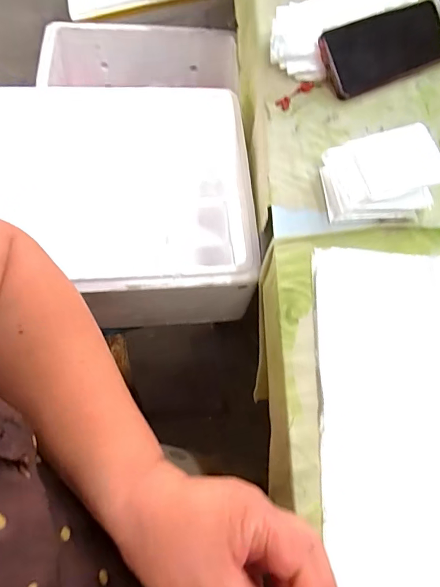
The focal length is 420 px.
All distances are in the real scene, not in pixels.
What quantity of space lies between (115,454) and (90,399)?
0.039m

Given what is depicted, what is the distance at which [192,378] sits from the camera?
3.363 ft

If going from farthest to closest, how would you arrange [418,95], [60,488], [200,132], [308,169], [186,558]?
[200,132] > [418,95] > [308,169] > [60,488] > [186,558]

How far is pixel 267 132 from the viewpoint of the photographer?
47.8cm

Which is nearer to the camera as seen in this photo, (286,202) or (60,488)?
(60,488)

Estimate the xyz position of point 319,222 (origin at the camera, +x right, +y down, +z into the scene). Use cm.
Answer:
(9.8, -7.0, 41.7)

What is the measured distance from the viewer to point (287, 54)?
48.4 cm

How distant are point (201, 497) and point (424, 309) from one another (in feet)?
0.904

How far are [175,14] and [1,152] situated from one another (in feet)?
2.911

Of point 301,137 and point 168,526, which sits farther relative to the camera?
point 301,137

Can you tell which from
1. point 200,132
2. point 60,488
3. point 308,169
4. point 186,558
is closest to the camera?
point 186,558

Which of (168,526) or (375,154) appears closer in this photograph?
(168,526)

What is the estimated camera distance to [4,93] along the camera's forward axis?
541 millimetres

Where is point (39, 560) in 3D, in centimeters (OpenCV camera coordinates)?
(-8.0, 11.8, 18.5)

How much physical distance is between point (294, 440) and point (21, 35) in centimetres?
168.5

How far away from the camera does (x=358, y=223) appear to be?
1.365 ft

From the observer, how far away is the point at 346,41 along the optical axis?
0.482 metres

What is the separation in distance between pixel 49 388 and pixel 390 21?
0.533 meters

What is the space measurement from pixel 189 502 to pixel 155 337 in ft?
2.635

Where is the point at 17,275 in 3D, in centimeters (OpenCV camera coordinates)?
(-14.2, -1.2, 29.6)

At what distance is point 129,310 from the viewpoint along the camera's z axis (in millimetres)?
520

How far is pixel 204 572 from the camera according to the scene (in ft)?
0.727

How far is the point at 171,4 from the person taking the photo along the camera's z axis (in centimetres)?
121.1
